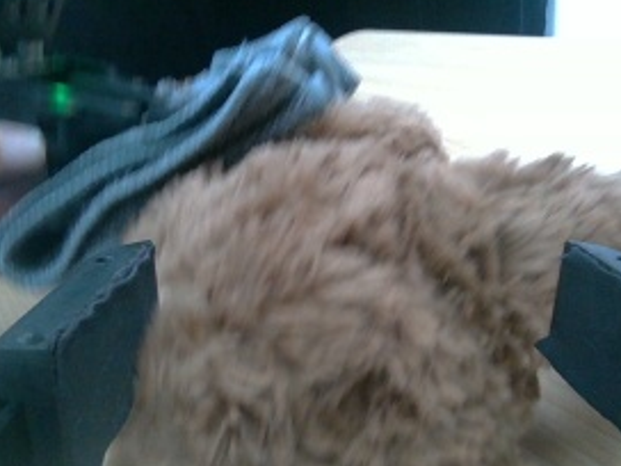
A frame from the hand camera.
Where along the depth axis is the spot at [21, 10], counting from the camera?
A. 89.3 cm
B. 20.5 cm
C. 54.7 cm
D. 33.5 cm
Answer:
B
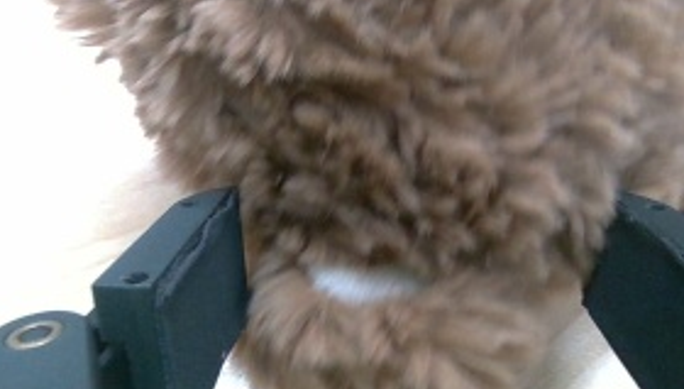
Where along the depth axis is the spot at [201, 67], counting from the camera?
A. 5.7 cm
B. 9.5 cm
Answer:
B
